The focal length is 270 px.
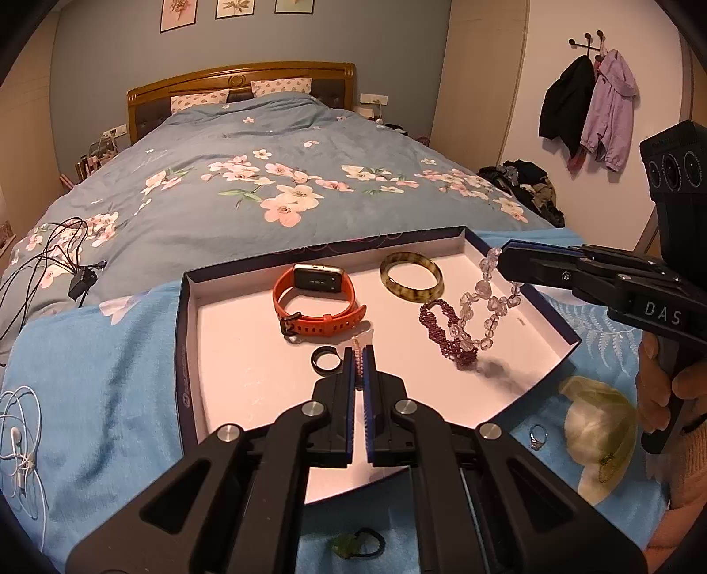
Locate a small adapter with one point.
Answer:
(81, 282)

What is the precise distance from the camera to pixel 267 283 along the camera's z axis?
227 millimetres

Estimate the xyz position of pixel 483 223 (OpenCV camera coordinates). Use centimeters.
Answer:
(28.8, -14.0, 56.1)

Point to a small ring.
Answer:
[536,434]

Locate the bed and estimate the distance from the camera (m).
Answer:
(248, 207), 0.424 m

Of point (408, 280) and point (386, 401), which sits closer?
point (386, 401)

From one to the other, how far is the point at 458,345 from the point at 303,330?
12.0 centimetres

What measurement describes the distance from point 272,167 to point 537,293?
668mm

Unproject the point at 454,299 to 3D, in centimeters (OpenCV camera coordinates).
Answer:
(9.1, 1.4, 24.4)

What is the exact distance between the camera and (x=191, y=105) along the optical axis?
1257 mm

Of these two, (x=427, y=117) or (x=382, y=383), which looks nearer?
(x=382, y=383)

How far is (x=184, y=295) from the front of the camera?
0.587ft

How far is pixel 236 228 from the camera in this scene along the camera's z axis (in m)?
0.39

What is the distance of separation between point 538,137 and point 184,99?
2385 millimetres

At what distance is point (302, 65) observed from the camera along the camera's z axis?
1.50 meters

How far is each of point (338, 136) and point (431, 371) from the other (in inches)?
44.32

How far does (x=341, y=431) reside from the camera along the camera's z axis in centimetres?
7.2

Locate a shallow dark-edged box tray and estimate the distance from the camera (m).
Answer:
[188,353], 0.156 m

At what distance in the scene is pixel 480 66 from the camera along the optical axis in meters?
1.45

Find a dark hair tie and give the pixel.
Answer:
(358, 543)

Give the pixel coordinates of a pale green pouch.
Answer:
[606, 436]

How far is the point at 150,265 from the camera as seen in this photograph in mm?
317

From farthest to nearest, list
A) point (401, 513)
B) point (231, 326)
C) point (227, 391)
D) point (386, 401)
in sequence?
point (231, 326)
point (227, 391)
point (401, 513)
point (386, 401)
